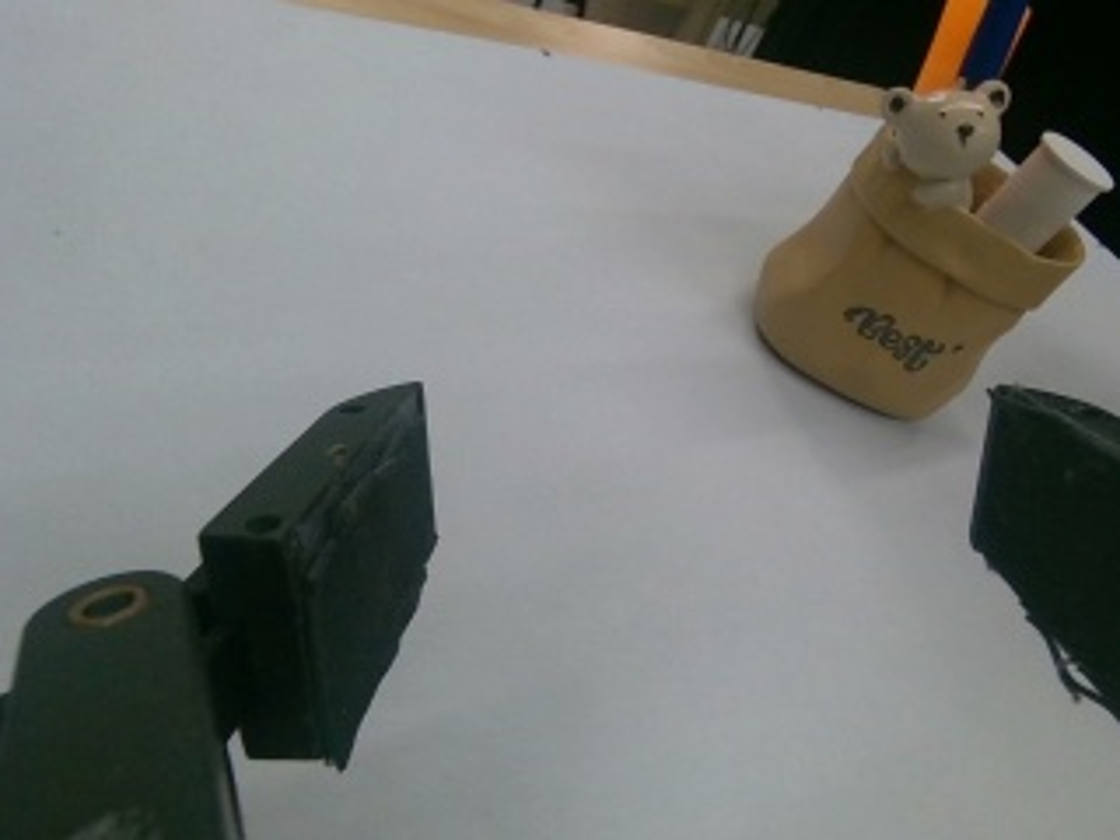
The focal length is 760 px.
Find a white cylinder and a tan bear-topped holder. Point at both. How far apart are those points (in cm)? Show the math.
White cylinder: pixel (1062, 176), depth ≈ 23.4 cm
Tan bear-topped holder: pixel (897, 285), depth ≈ 24.0 cm
Difference in the image plane ≈ 5.9 cm
Depth difference = 24.0 - 23.4 = 0.6 cm
Straight-line distance = √(difference in the image plane² + depth difference²) = √(5.9² + 0.6²) = 5.9 cm
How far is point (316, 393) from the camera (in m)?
0.187
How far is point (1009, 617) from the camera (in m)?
0.233
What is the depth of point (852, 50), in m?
1.358
